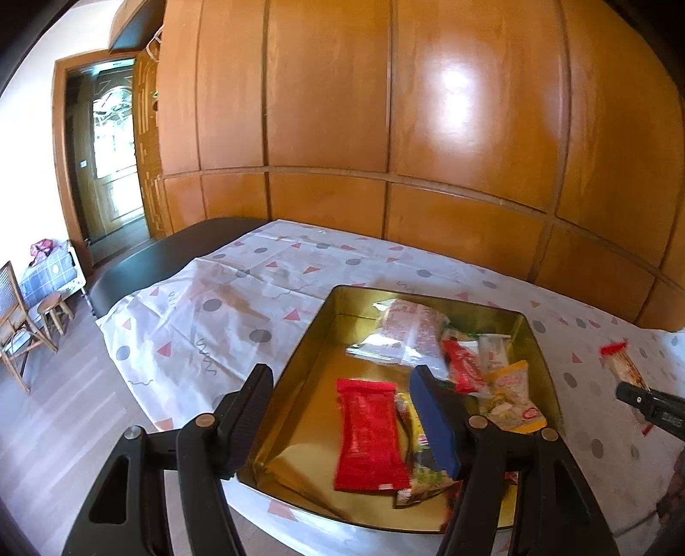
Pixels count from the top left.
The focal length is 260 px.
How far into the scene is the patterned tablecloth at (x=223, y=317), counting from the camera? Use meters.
It's 0.359 m away.
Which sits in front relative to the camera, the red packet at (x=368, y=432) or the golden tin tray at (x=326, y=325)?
The closer one is the red packet.
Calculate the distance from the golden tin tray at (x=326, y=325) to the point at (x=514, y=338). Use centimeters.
I get 26.8 cm.
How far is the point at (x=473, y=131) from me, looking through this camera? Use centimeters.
It's roughly 41.1 cm from the lens.
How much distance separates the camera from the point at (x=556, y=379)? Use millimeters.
The depth is 265 mm.
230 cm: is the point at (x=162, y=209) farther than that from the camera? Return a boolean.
False
